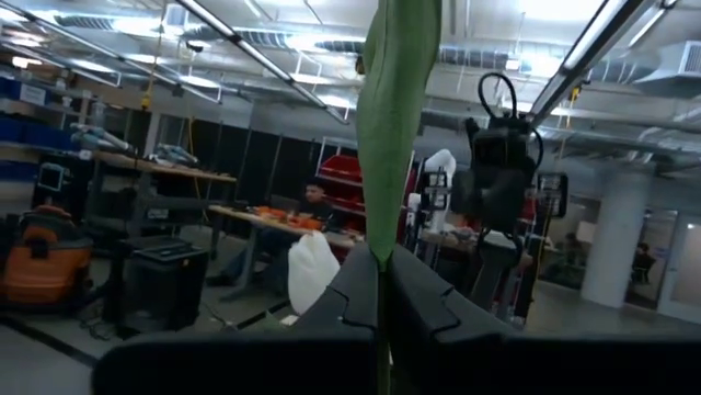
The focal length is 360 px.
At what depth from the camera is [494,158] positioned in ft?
1.50

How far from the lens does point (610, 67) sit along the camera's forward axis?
10.978ft

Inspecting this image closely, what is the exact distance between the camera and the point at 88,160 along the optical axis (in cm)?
340.5

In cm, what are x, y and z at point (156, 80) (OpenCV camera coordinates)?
(-303.9, -185.2, 543.1)

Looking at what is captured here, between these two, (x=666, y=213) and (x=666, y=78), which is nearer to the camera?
(x=666, y=78)

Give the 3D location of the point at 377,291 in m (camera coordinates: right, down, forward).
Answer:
(0.005, 0.019, 0.076)

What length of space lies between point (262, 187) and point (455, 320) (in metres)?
4.75

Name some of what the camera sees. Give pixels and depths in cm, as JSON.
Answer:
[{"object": "green stem", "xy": [386, 165], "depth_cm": 9.3}]

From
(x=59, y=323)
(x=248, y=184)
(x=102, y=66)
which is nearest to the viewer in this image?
(x=59, y=323)

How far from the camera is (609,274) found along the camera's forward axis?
199.64 inches

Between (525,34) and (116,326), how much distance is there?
4286 mm

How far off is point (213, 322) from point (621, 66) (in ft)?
13.99

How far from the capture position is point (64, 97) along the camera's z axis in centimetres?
457.6

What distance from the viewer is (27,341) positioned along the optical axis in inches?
77.50

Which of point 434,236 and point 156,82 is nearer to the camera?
point 434,236

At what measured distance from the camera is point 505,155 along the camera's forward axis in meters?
0.45

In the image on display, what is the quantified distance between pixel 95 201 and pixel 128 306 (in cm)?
170.1

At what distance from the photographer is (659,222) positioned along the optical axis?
5057 millimetres
